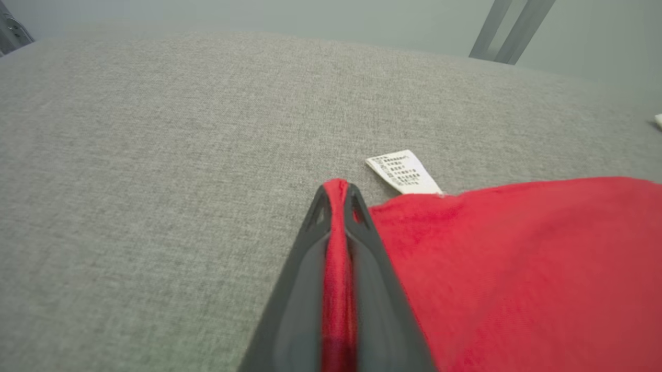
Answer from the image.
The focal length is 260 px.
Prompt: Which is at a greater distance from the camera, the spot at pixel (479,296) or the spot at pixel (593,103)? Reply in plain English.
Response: Of the spot at pixel (479,296) and the spot at pixel (593,103), the one with the larger depth is the spot at pixel (593,103).

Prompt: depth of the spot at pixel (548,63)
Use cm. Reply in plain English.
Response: The camera depth at the spot at pixel (548,63) is 46.7cm.

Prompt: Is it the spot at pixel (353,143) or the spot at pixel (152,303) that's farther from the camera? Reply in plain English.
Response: As for the spot at pixel (353,143) and the spot at pixel (152,303), the farther away is the spot at pixel (353,143).

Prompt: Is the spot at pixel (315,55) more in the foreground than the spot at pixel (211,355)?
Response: Nope

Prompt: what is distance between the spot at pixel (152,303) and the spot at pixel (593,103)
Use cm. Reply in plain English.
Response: The spot at pixel (152,303) and the spot at pixel (593,103) sit about 28.9cm from each other.

